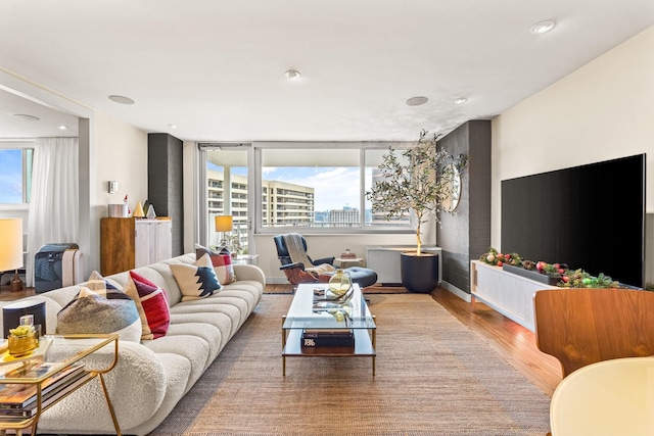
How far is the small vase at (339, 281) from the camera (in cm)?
328.9
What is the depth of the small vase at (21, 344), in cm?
140.0
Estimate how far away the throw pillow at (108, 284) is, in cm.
206.2
